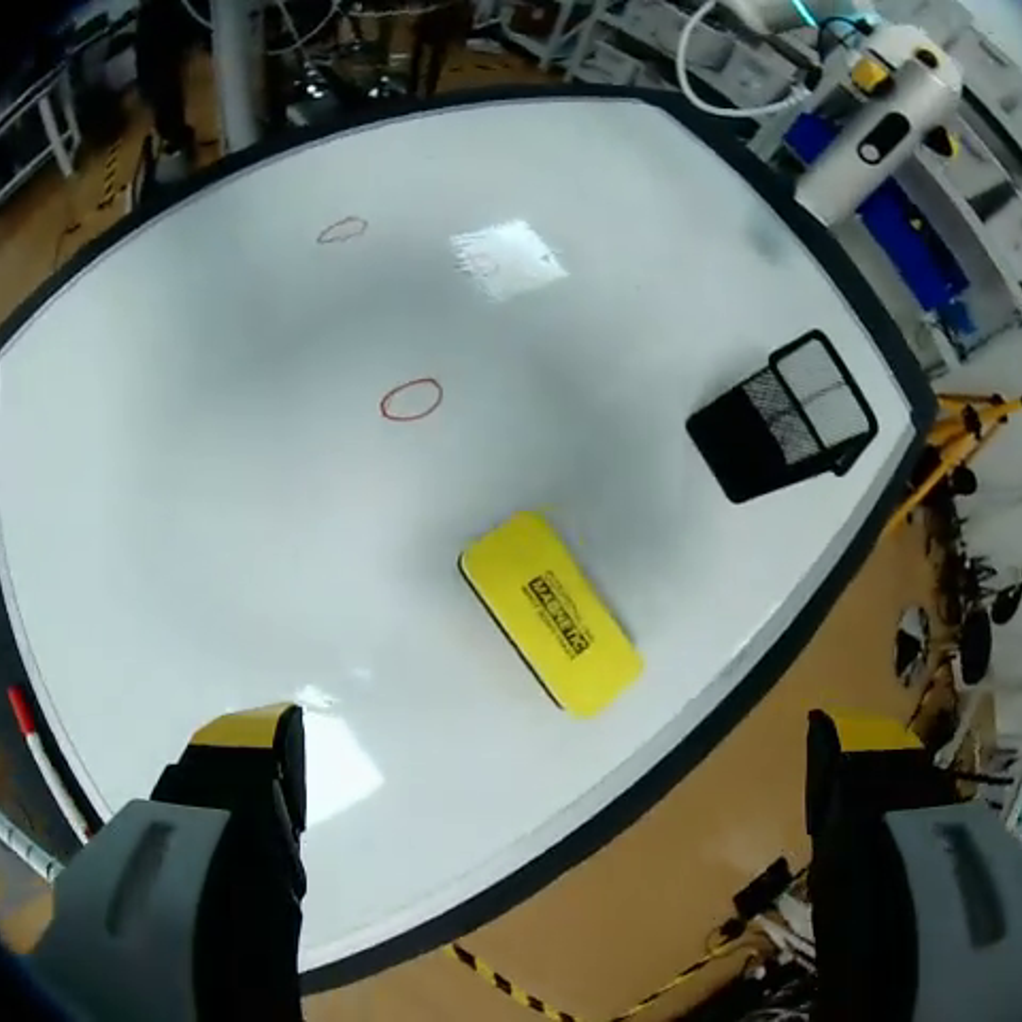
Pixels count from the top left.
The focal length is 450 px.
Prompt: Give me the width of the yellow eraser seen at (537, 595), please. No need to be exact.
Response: 5 cm.

